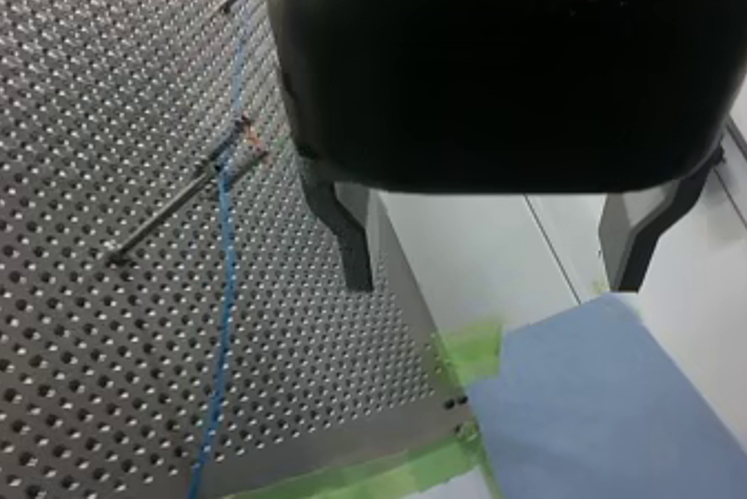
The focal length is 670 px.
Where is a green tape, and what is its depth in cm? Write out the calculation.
Pixel: (468, 344)
Edges: (443, 362), (500, 344)
Size in pixels = sqrt((500 - 443)^2 + (362 - 344)^2) = 60 px
Physical size ≈ 7.3 cm
Depth = focal length * physical size / size in pixels = 670 * 7.3 / 60 = 81.5 cm
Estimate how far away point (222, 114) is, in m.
0.708
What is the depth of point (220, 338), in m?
0.550
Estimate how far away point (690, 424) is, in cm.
108.3
